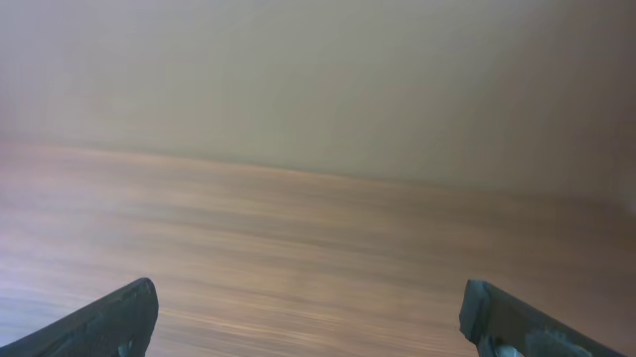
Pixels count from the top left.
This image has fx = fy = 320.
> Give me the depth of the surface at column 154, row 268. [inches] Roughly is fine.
14 inches
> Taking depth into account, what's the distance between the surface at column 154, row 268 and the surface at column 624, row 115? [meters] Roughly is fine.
0.76 meters
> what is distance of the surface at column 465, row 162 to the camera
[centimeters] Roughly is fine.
60 centimeters
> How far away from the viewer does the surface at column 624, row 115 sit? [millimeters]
539 millimeters
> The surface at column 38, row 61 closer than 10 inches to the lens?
No
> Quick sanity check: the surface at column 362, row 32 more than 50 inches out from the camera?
No
